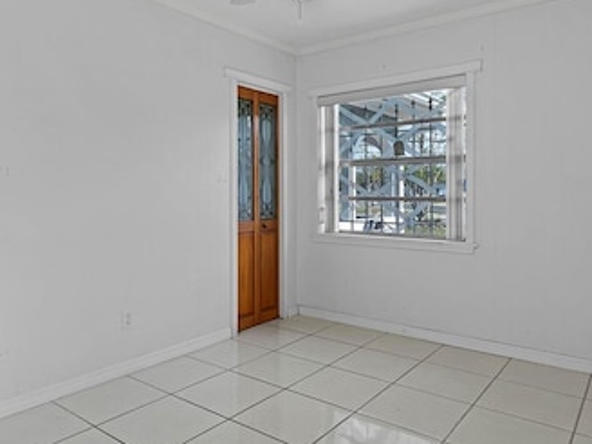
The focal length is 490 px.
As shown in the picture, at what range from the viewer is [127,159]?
3303 mm

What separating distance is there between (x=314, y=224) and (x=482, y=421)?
7.97 ft

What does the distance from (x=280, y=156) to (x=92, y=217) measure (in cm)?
204

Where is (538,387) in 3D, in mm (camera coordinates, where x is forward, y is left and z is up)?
(3191, -1514, -1018)

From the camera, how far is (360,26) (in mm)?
4070

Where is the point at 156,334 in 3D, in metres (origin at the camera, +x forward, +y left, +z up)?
(3.58, 1.00, -0.79)

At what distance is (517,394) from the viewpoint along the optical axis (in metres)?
3.08

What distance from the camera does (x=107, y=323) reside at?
10.6ft

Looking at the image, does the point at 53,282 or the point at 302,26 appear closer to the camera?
the point at 53,282

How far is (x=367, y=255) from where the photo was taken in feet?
14.6

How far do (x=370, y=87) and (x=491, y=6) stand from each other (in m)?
1.14

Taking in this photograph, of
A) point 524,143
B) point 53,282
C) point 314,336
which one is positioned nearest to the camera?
point 53,282

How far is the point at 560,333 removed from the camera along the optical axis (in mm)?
3527

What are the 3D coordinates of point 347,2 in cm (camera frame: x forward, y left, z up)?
(354, -38, 163)

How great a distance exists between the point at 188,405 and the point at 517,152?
2.82 meters

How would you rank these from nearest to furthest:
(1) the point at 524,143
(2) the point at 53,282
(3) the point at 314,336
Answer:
(2) the point at 53,282
(1) the point at 524,143
(3) the point at 314,336

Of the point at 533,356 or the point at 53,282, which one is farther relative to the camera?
the point at 533,356

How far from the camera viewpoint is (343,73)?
14.7 feet

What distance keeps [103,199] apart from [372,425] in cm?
211

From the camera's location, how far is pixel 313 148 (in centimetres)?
471

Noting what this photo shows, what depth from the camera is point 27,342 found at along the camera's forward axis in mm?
2836

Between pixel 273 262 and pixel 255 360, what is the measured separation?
4.15 ft

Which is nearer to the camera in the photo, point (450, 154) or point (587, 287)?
point (587, 287)
